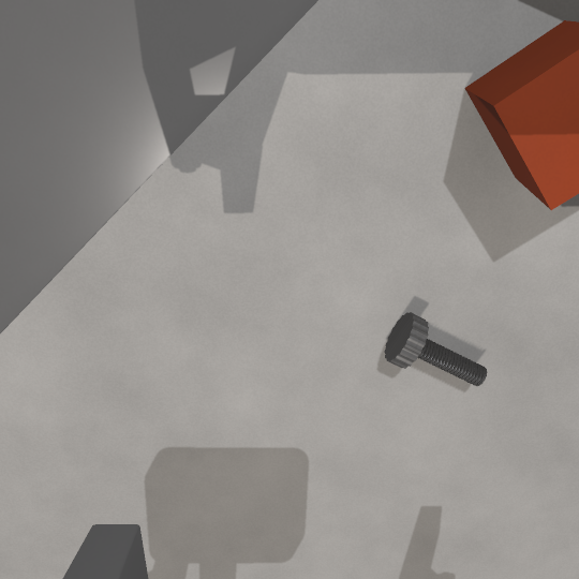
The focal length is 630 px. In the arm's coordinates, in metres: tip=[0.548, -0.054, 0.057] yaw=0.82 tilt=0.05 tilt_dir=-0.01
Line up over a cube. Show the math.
Cube: at (566, 110)
Where the gripper would land: (353, 287)
Error right in the image ≈ 0.054 m
Error up in the image ≈ 0.067 m
Image right, in the arm's axes = (cos(yaw), sin(yaw)) = (cos(0.82), sin(0.82)) = (0.682, 0.731)
Image up, in the arm's axes = (-sin(yaw), cos(yaw)) = (-0.731, 0.682)
Move = error right × image right + error up × image up = 0.054 × (0.682, 0.731) + 0.067 × (-0.731, 0.682) = (-0.012, 0.085) m
New position = tip + move = (0.548, -0.054) + (-0.012, 0.085) = (0.536, 0.031) m
Length of the move = √((-0.012)² + 0.085²) = 0.086 m
Lined up to begin with (within 0.02 m)? 0.086 ≥ 0.02, so no
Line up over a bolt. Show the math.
Bolt: at (416, 344)
Where the gripper would land: (353, 287)
Error right in the image ≈ 0.021 m
Error up in the image ≈ -0.013 m
Image right, in the arm's axes = (cos(yaw), sin(yaw)) = (cos(0.82), sin(0.82)) = (0.682, 0.731)
Image up, in the arm's axes = (-sin(yaw), cos(yaw)) = (-0.731, 0.682)
Move = error right × image right + error up × image up = 0.021 × (0.682, 0.731) + (-0.013) × (-0.731, 0.682) = (0.024, 0.006) m
New position = tip + move = (0.548, -0.054) + (0.024, 0.006) = (0.572, -0.048) m
Length of the move = √(0.024² + 0.006²) = 0.025 m
Lined up to begin with (within 0.02 m)? 0.025 ≥ 0.02, so no
